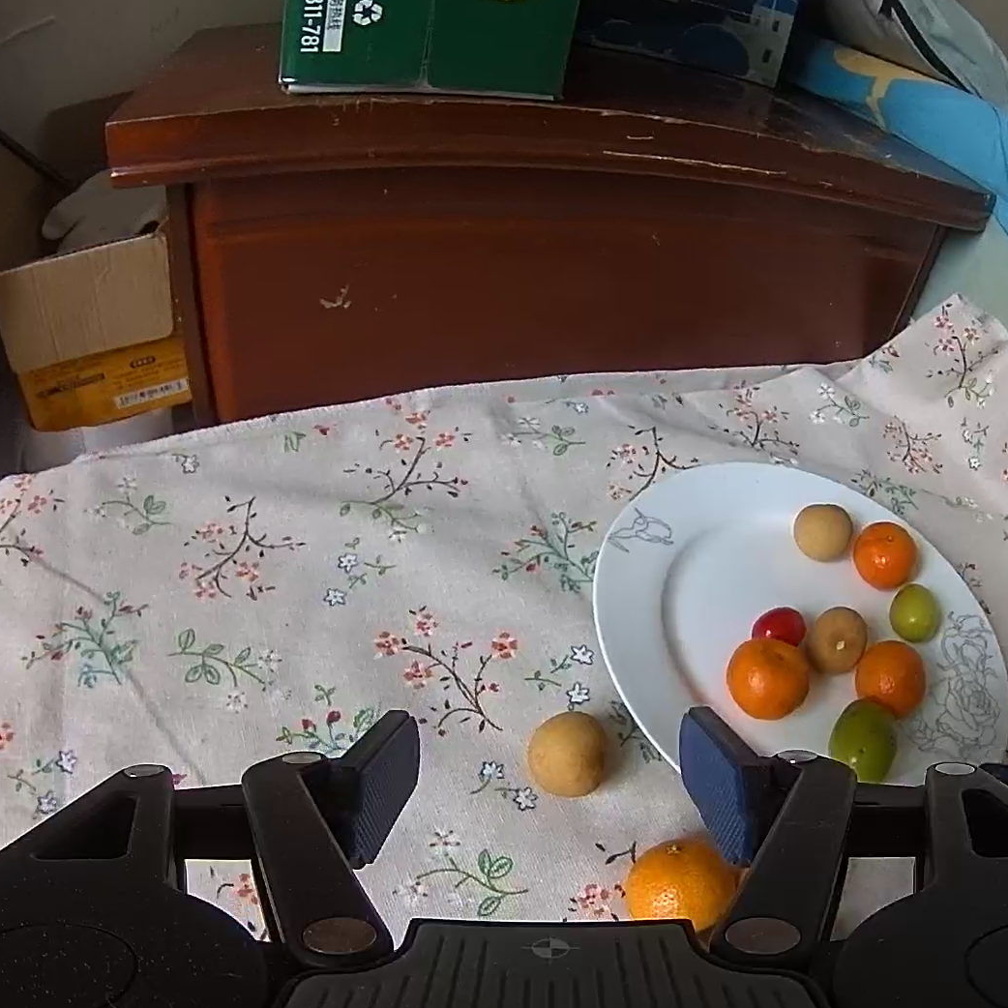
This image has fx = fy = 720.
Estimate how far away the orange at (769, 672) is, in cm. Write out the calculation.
Real span ≈ 3.0 cm
Opposite edges: (754, 717), (781, 641)
Span in the image = √((781 − 754)² + (717 − 641)²) = 81 px
Depth = focal length × real span ÷ span in the image = 720 × 3.0 ÷ 81 = 26.7 cm
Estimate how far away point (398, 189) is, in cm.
27.5
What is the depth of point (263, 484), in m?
0.314
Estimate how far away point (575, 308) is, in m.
0.358
